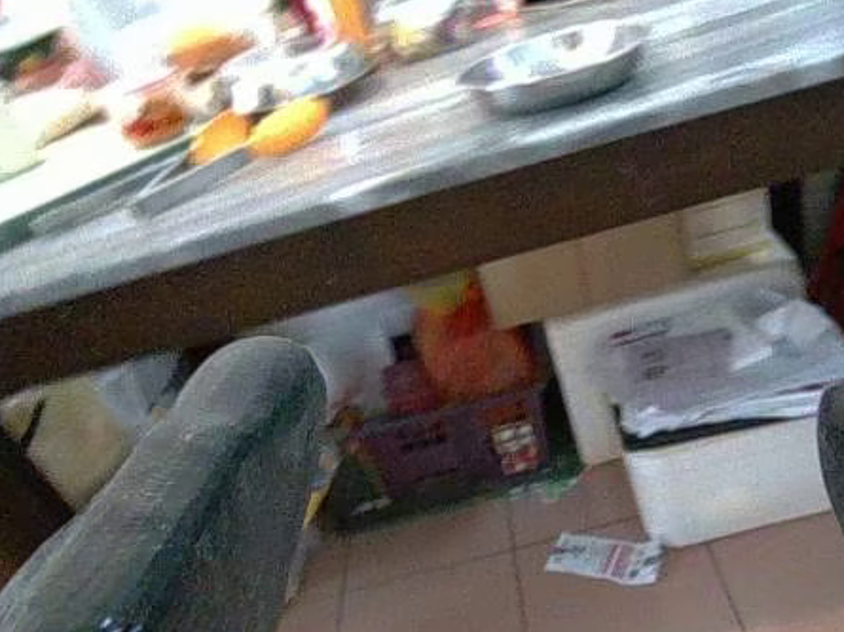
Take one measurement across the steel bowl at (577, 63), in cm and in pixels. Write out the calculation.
Physical size ≈ 12.9 cm
Edges: (470, 92), (642, 46)
Size in the image = √((642 - 470)² + (92 - 46)²) = 178 px
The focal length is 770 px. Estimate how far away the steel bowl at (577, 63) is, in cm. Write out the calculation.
Distance from the camera = focal length · physical size / size in the image = 770 · 12.9 / 178 = 55.8 cm
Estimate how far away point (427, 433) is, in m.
1.226
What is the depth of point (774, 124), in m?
0.546
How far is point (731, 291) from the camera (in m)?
1.103
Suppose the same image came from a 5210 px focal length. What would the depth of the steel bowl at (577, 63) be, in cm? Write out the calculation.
Distance from the camera = focal length · physical size / size in the image = 5210 · 12.9 / 178 = 377.6 cm
